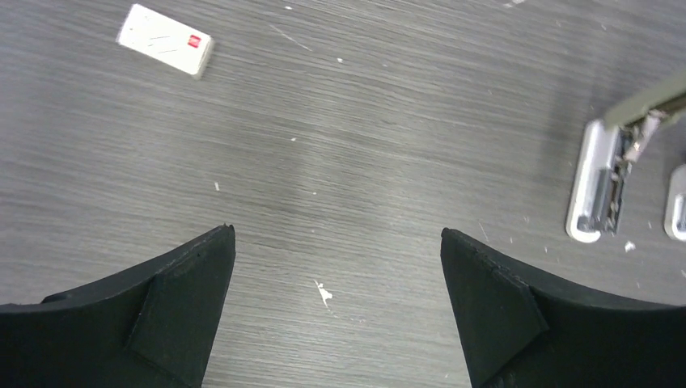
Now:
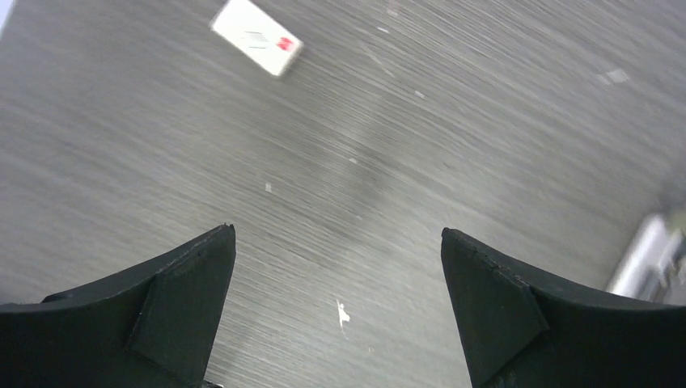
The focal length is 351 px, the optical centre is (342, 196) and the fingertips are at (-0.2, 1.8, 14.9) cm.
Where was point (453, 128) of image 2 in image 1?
[382, 85]
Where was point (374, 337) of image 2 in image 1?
[364, 309]
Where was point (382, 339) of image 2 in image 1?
[371, 309]
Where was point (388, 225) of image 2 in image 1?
[344, 193]
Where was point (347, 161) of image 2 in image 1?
[288, 141]
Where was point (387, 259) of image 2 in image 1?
[355, 227]
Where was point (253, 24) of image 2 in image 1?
[158, 30]
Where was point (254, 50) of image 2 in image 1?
[165, 54]
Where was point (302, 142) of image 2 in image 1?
[238, 134]
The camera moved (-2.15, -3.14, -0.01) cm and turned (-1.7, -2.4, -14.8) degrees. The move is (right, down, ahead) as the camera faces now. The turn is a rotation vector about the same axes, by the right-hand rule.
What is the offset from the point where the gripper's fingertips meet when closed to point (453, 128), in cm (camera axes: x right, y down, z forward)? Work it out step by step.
Same point in image 1: (382, 85)
Lens distortion: small
Without the rotation = (382, 85) rotated by (1.7, 2.4, 14.8) degrees = (426, 89)
Shift in y = 89 - 128 = -39 px
Pixels from centre = 89 - 196 = -107 px
Depth = (focal length * move down - pixels from centre * move ahead) / shift = (351 * (-3.14) - (-107) * (-0.01)) / (-39) = (-1102.14 - 1.07) / (-39) = -1103.21 / (-39) = 28.3 cm
Right of the camera = (x - centre x) * depth / focal length = (453 - 342) * 28.3 / 351 = 8.9 cm
Down from the camera = (y - centre y) * depth / focal length = (128 - 196) * 28.3 / 351 = -5.5 cm
From the fingertips = (right, down, depth) - fingertips = (8.9, -5.5, 28.3) - (-0.2, 1.8, 14.9) = (9.1, -7.3, 13.4) cm
Between the fingers? no
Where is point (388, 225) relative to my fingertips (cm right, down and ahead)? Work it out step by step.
Same point in image 1: (344, 193)
Lens distortion: small
Without the rotation = (344, 193) rotated by (1.7, 2.4, 14.8) degrees = (361, 185)
Shift in y = 185 - 225 = -40 px
Pixels from centre = 185 - 196 = -11 px
Depth = (focal length * move down - pixels from centre * move ahead) / shift = (351 * (-3.14) - (-11) * (-0.01)) / (-40) = (-1102.14 - 0.11) / (-40) = -1102.25 / (-40) = 27.6 cm
Right of the camera = (x - centre x) * depth / focal length = (388 - 342) * 27.6 / 351 = 3.6 cm
Down from the camera = (y - centre y) * depth / focal length = (225 - 196) * 27.6 / 351 = 2.3 cm
From the fingertips = (right, down, depth) - fingertips = (3.6, 2.3, 27.6) - (-0.2, 1.8, 14.9) = (3.8, 0.5, 12.7) cm
Between the fingers? no
